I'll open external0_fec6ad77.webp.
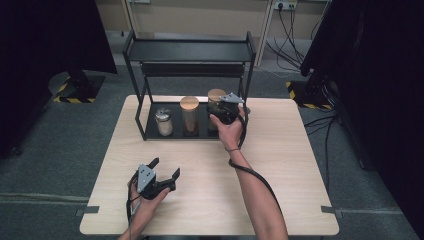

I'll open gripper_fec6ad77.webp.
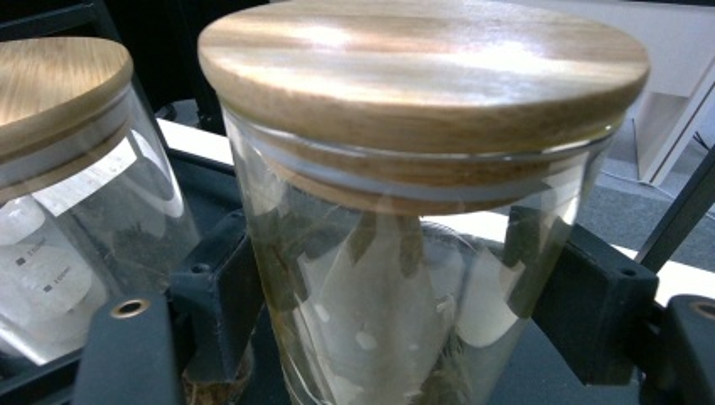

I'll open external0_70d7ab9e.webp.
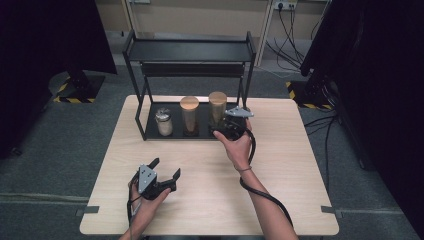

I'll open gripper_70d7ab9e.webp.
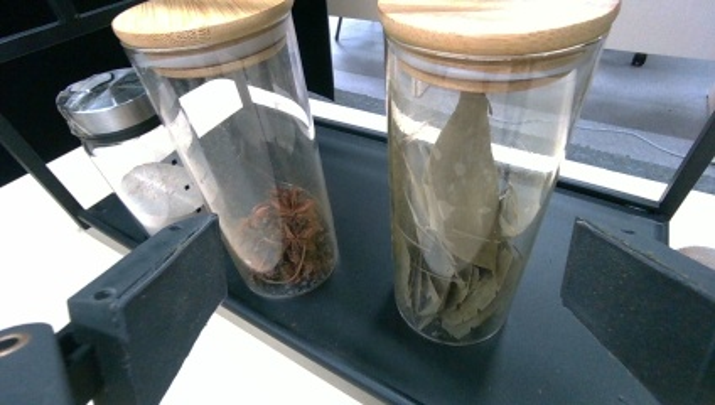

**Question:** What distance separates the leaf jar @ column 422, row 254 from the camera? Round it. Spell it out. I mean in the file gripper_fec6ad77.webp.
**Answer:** Five centimetres.

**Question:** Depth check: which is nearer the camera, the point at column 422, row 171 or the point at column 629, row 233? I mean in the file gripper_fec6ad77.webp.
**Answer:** The point at column 422, row 171.

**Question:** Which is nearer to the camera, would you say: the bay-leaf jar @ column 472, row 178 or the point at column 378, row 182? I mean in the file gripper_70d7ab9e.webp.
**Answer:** The bay-leaf jar @ column 472, row 178.

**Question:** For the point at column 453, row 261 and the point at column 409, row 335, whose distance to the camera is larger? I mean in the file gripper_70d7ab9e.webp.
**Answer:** The point at column 409, row 335.

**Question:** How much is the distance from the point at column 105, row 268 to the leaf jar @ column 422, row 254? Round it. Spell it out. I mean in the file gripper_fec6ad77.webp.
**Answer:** Nine centimetres.

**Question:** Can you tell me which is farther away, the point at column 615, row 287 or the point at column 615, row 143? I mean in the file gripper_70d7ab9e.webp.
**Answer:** The point at column 615, row 143.

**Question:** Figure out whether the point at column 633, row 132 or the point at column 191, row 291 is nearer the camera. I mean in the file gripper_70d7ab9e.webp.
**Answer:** The point at column 191, row 291.

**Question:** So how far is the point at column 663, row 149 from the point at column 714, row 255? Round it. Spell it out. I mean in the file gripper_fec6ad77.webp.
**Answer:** Thirty-six centimetres.

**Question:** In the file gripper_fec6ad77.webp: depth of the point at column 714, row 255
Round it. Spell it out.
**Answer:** One hundred eleven centimetres.

